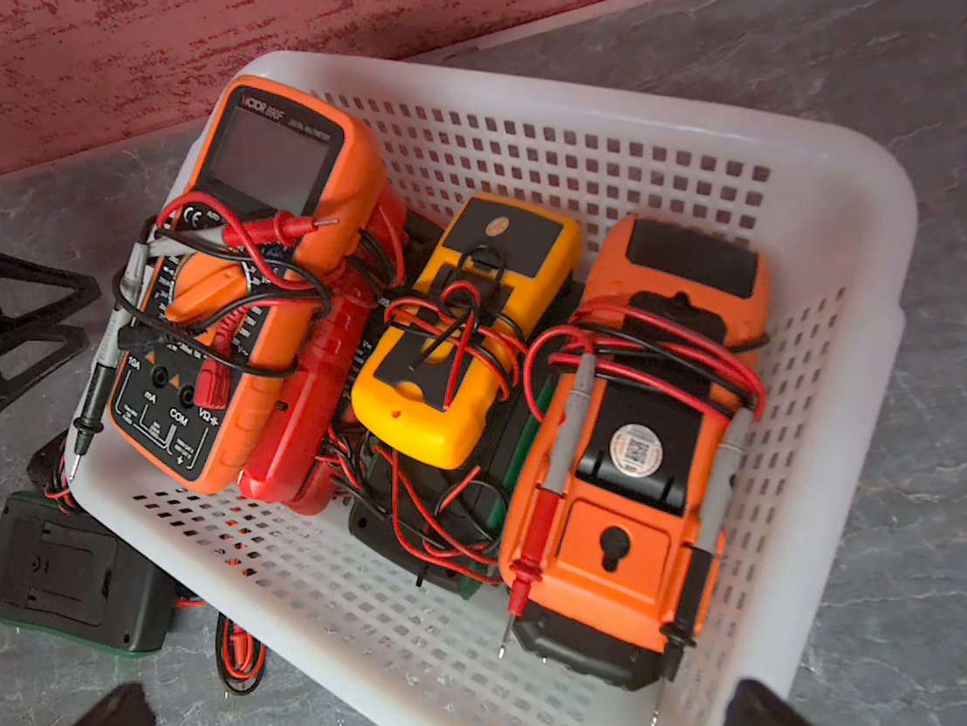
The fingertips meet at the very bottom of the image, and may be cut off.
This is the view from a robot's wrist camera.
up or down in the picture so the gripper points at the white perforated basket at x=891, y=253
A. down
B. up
B
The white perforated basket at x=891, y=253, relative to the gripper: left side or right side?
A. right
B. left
A
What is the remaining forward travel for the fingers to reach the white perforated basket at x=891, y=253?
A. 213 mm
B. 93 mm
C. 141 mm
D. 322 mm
C
